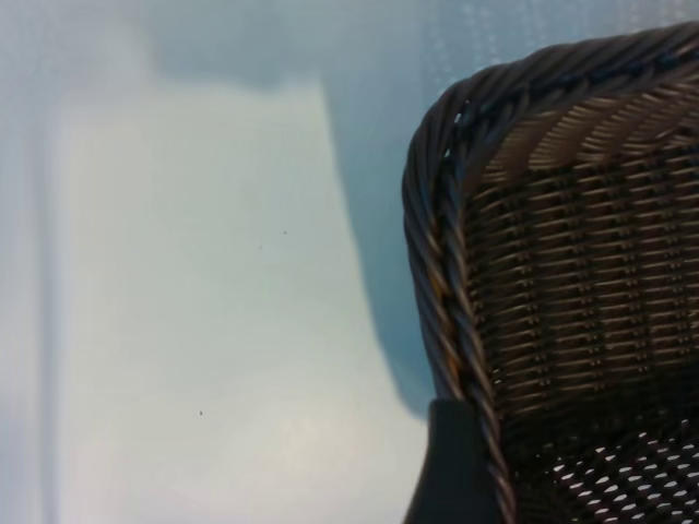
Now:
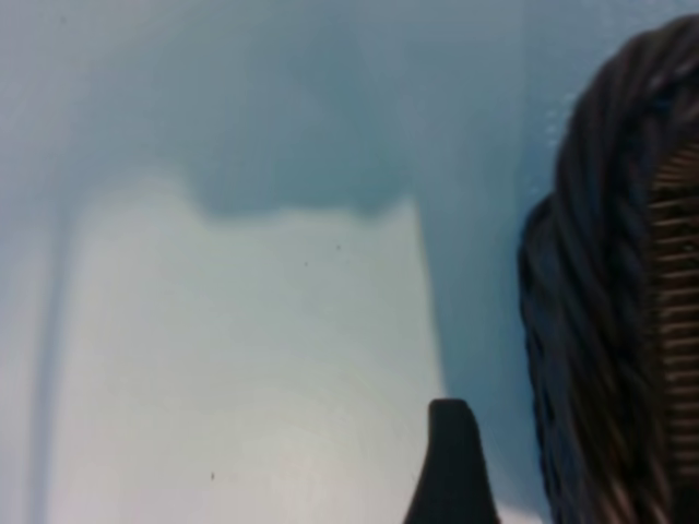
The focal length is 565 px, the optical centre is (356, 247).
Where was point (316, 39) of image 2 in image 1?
[254, 75]
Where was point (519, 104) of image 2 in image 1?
[412, 114]
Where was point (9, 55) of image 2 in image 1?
[24, 103]
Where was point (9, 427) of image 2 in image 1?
[50, 378]
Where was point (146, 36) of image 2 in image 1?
[126, 82]
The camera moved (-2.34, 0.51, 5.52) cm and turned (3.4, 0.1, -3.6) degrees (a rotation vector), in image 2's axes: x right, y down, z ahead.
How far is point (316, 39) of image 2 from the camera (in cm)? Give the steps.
In image 1: (254, 75)
Lens distortion: small
With the camera's turn undone = (254, 75) rotated by (-3.4, -0.1, 3.6) degrees = (264, 105)
Parallax in y = 105 - 39 = 66 px
Pixels from centre = 105 - 247 = -142 px
Depth = (focal length × move down - pixels from centre × move ahead) / parallax = (565 × 0.51 - (-142) × 5.52) / 66 = (288.15 - (-783.84)) / 66 = 1071.99 / 66 = 16.2 cm
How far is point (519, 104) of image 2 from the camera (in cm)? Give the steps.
In image 1: (412, 114)
Lens distortion: small
With the camera's turn undone = (412, 114) rotated by (-3.4, -0.1, 3.6) degrees = (417, 153)
Parallax in x = 417 - 519 = -102 px
Pixels from centre = 417 - 356 = 61 px
Depth = (focal length × move right - pixels from centre × move ahead) / parallax = (565 × (-2.34) - 61 × 5.52) / (-102) = (-1322.1 - 336.72) / (-102) = -1658.82 / (-102) = 16.3 cm
